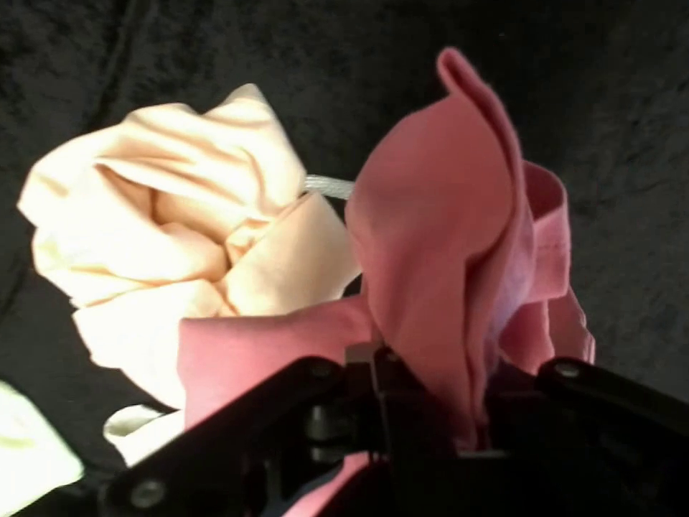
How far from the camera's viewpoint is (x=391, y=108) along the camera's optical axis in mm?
362

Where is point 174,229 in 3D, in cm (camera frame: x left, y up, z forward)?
(11.0, 1.9, 33.4)

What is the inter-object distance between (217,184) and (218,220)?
0.093ft

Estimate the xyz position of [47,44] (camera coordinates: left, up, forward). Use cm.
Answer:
(19.6, 14.1, 33.6)

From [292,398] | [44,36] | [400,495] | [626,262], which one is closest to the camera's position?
[400,495]

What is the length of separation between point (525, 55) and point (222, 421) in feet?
1.084

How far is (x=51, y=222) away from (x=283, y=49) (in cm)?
18.1

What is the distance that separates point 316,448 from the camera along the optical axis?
0.120m

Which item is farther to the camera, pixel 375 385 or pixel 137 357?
pixel 137 357

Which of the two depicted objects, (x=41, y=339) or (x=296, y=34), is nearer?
(x=296, y=34)

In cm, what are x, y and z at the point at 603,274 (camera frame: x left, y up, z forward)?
(-20.1, -1.3, 42.4)

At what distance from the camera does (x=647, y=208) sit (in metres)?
0.400

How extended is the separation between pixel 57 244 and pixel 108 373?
18.7 cm

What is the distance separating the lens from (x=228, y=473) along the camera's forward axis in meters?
0.088

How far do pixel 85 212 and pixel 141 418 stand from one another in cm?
24.9

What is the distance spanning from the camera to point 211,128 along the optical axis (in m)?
0.335

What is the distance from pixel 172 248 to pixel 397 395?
25.7 centimetres

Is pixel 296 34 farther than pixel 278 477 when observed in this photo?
Yes

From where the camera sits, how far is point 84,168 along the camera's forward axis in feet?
0.989

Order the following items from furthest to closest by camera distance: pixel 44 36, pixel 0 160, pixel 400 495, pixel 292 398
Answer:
pixel 0 160
pixel 44 36
pixel 292 398
pixel 400 495

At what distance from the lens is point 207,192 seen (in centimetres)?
33.5

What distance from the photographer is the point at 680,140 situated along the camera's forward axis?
0.377 meters

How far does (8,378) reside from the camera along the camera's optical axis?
0.459m
